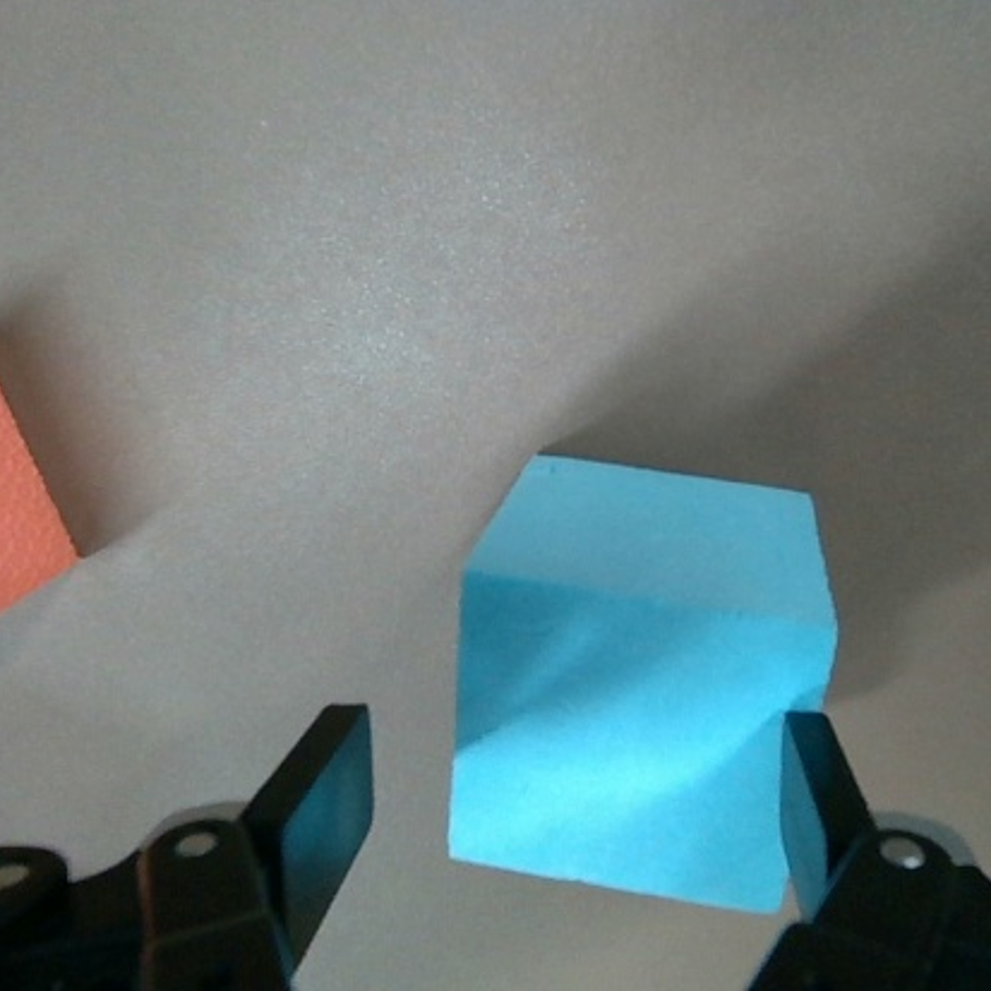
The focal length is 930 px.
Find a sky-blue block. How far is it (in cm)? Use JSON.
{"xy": [644, 608], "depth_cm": 14.8}
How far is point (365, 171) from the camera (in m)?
0.191
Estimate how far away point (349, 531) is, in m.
0.216
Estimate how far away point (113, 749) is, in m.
0.243
